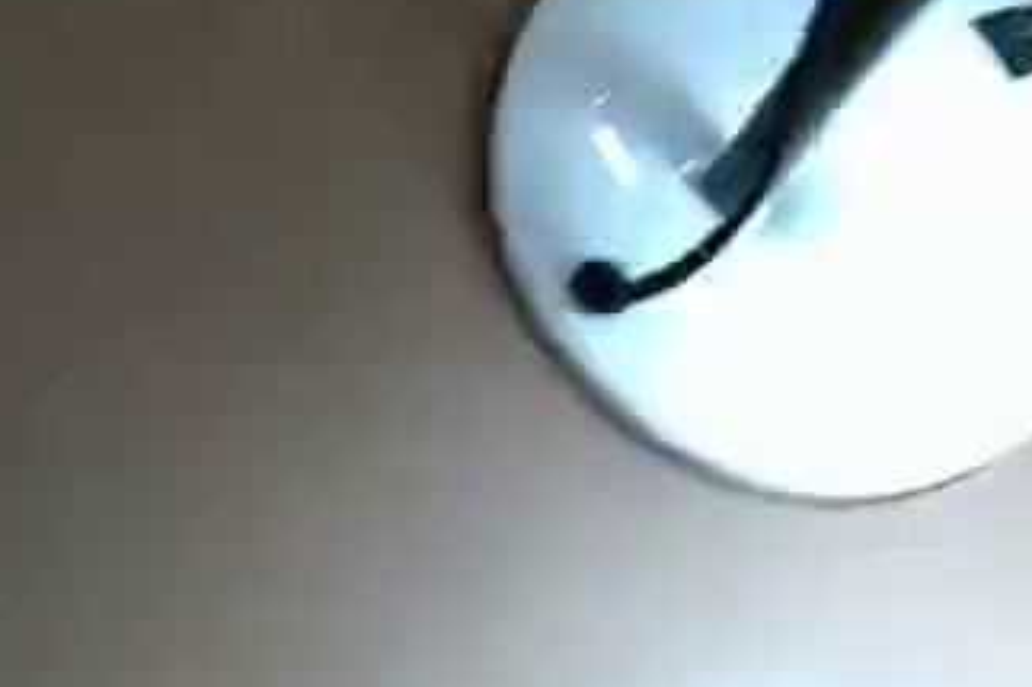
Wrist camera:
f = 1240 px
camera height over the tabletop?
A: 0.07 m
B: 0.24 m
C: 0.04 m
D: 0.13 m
B
